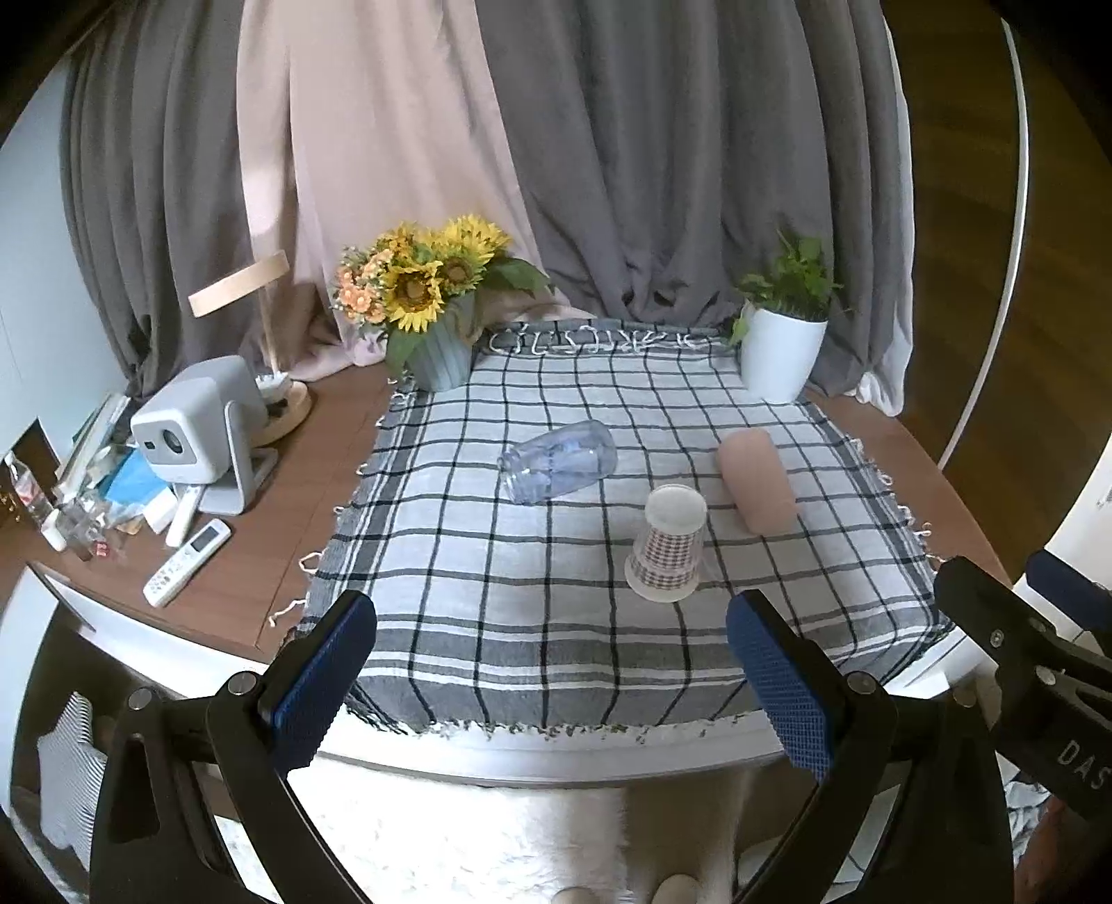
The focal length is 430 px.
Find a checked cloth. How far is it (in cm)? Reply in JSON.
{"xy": [528, 557], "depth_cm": 40.9}
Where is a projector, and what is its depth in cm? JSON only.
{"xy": [198, 428], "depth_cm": 36.8}
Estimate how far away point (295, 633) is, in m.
0.339
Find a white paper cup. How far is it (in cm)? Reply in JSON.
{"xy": [665, 544], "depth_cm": 32.6}
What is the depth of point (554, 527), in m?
0.438
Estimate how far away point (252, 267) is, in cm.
43.8
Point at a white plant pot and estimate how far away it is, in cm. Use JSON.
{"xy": [781, 352], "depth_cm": 55.0}
